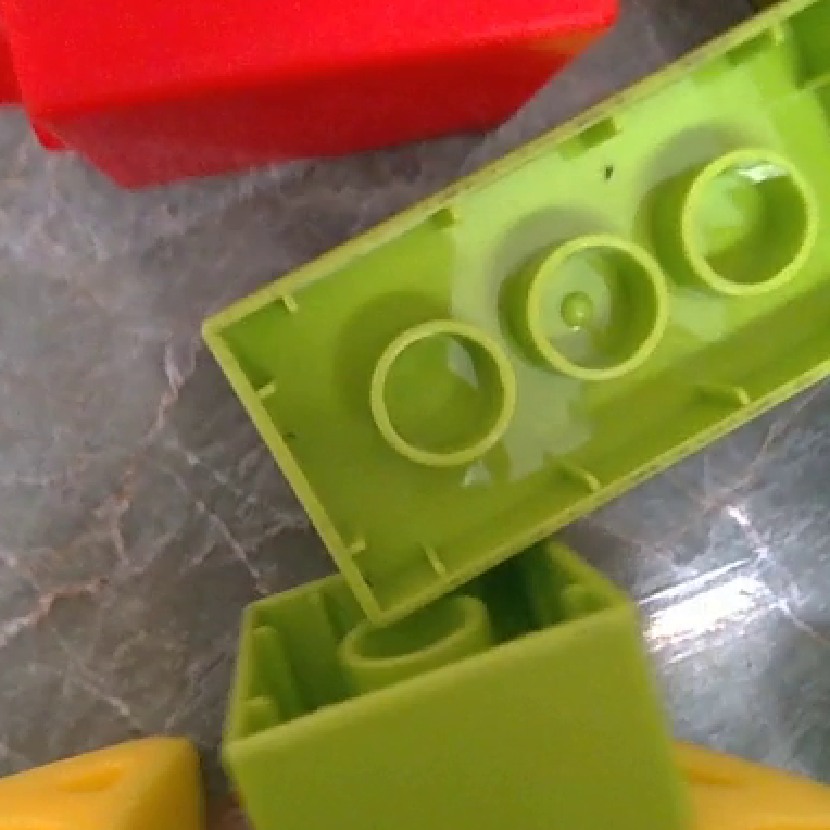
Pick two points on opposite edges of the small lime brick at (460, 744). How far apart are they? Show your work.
Actual size ≈ 3.2 cm
Endpoints: (242, 803), (659, 691)
Size in the image = √((659 − 242)² + (803 − 691)²) = 432 px
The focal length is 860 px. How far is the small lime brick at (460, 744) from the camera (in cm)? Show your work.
Depth = focal length × actual size ÷ size in the image = 860 × 3.2 ÷ 432 = 6.4 cm
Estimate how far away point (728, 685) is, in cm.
9.9
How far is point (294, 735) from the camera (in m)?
0.061
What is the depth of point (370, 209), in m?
0.086
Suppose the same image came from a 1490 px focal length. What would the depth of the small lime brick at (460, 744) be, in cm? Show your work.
Depth = focal length × actual size ÷ size in the image = 1490 × 3.2 ÷ 432 = 11.0 cm
